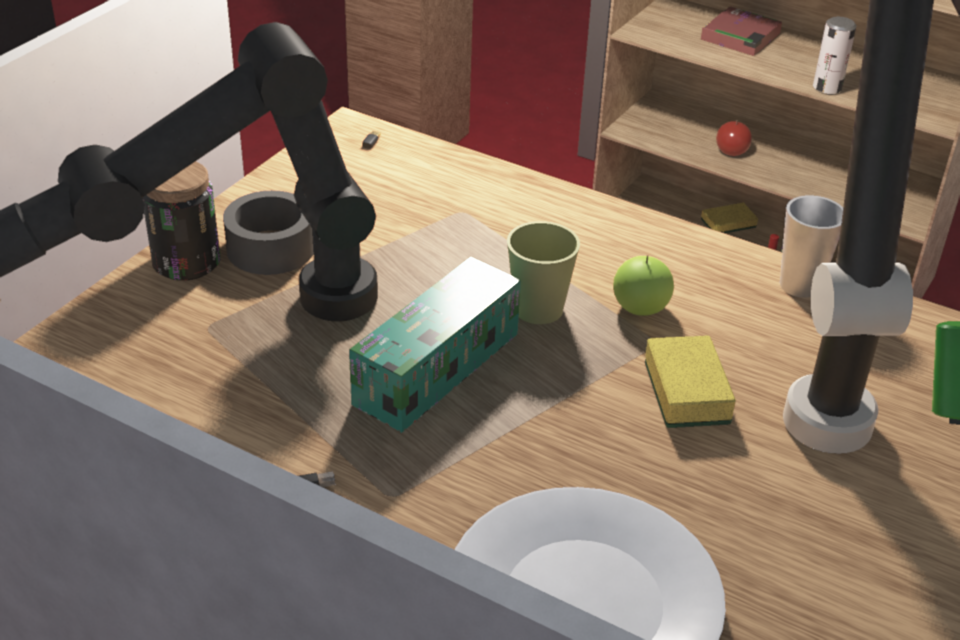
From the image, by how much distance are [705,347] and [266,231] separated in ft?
1.784

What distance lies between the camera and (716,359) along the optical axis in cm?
132.7

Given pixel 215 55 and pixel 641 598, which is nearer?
pixel 641 598

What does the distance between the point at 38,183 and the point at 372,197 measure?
414mm

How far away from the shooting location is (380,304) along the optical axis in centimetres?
143.6

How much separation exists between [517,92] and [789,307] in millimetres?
1928

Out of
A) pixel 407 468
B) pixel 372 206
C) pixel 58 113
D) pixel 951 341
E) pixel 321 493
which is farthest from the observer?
pixel 58 113

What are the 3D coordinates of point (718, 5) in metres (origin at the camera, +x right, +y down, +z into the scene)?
(0.489, -0.645, 2.653)

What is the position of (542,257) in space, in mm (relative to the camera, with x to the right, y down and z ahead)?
(69, -69, 1432)

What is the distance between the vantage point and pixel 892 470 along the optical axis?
125.6 cm

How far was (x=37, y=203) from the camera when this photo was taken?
1.202 meters

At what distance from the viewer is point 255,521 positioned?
77.8cm

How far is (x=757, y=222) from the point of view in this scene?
2.841 meters

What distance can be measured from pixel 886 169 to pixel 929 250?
1.449 meters

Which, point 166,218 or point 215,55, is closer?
point 166,218

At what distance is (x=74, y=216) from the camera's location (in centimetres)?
119.3

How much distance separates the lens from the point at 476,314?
130.7cm
